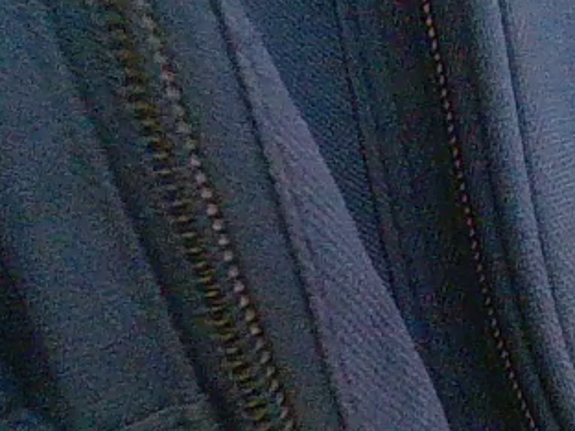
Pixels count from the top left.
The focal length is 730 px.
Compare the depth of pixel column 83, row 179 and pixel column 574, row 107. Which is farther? Pixel column 574, row 107
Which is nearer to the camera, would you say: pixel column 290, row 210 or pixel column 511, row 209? Pixel column 290, row 210
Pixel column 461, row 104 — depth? Approx. 9.5 cm
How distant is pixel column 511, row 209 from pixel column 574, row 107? Approx. 1.9 cm
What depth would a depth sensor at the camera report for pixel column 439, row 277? Approx. 10.3 cm
